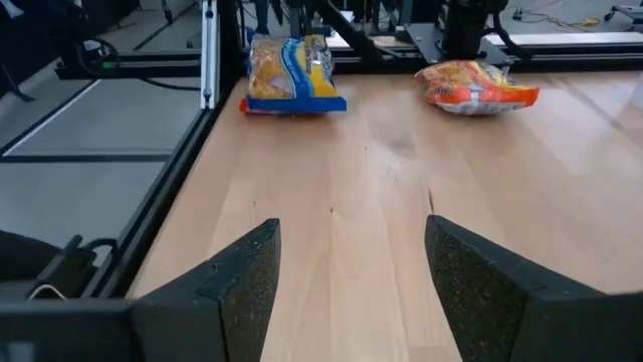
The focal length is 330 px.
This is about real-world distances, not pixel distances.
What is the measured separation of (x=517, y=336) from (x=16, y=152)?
2.326 meters

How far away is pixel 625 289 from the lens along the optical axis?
21.6 cm

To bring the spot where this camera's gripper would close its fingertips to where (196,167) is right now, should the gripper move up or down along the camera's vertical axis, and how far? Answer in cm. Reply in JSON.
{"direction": "up", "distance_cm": 3.2}

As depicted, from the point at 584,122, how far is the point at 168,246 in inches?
18.22

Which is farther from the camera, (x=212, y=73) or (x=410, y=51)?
(x=410, y=51)

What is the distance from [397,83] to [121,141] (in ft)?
5.738

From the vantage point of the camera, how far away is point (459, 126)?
0.382 m

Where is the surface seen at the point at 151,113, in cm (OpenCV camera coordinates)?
(-102.7, -41.0, 197.0)

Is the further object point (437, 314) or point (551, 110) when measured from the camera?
point (551, 110)

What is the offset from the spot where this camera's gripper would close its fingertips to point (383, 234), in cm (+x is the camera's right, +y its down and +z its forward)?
(3.9, 2.4, 14.9)

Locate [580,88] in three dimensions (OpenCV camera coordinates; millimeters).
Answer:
(358, -127, 446)

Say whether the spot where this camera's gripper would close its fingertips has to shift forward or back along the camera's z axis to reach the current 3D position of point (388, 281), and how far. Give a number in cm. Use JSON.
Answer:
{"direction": "forward", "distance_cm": 11.6}

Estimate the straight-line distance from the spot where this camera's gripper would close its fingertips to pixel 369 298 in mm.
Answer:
125

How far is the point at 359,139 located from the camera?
36.5 cm

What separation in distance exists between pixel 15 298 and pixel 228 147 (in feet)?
0.737

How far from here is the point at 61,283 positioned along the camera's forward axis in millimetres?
188

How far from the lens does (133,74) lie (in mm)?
513

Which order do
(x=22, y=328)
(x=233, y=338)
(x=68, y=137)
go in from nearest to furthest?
(x=22, y=328)
(x=233, y=338)
(x=68, y=137)

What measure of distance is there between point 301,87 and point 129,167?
1494mm

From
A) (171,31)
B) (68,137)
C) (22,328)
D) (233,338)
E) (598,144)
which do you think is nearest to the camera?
(22,328)

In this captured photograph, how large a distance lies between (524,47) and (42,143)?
2.238 meters

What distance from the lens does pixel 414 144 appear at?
355 millimetres

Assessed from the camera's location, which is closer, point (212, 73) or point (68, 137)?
point (212, 73)

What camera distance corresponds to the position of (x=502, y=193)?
0.954 ft

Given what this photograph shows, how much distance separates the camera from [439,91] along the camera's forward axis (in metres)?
0.391

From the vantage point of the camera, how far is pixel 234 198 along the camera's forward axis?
0.295 meters

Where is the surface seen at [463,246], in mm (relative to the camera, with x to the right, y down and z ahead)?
(36, 17, 83)
